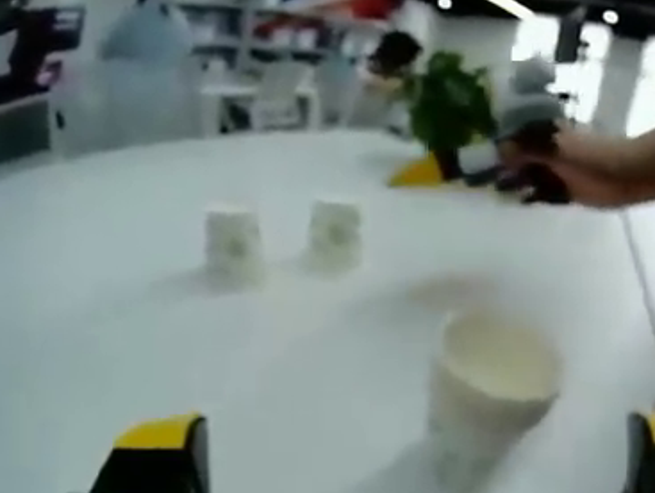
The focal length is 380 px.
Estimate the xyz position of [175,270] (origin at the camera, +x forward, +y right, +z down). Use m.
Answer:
(0.417, -0.178, 0.026)

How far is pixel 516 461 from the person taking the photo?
0.693 feet

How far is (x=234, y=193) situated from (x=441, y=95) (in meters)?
0.45

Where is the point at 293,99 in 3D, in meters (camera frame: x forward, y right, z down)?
(2.853, -0.305, -1.152)

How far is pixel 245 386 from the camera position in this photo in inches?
10.84

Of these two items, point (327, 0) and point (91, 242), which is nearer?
point (91, 242)

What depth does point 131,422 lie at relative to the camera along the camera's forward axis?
230 millimetres

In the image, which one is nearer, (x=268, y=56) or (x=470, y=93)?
(x=470, y=93)

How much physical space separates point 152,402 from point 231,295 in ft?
0.50

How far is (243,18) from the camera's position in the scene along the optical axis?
14.358 feet

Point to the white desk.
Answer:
(68,338)

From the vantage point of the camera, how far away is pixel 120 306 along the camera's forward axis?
348mm

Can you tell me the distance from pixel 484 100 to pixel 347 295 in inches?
21.50

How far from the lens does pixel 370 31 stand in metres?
5.31

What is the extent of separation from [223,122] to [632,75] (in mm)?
4944

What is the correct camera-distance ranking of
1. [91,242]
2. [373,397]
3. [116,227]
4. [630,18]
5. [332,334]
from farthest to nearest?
[630,18] → [116,227] → [91,242] → [332,334] → [373,397]

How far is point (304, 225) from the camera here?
549 millimetres

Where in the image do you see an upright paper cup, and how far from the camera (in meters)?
(489,393), 0.148 meters

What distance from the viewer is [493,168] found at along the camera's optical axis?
313mm
